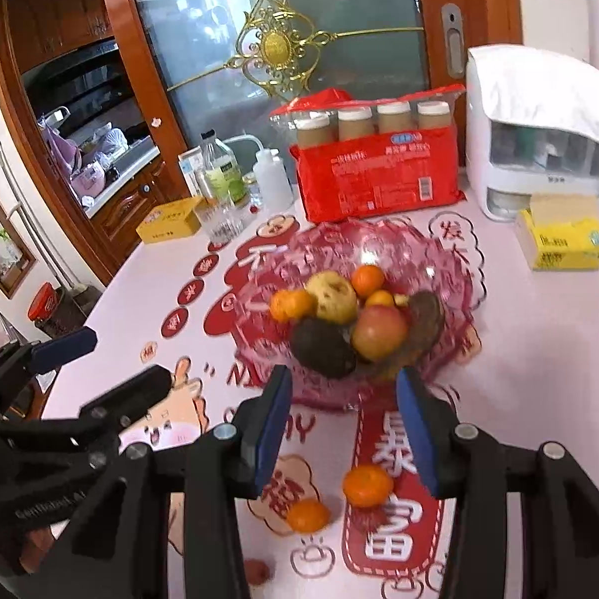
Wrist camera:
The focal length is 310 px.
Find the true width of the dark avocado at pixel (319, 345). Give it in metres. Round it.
0.05

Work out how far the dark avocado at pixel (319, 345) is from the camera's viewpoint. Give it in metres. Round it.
0.31

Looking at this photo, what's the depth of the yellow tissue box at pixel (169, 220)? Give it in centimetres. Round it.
61

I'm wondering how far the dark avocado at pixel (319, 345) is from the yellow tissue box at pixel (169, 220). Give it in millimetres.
530

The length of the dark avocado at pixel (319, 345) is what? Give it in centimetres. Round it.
8

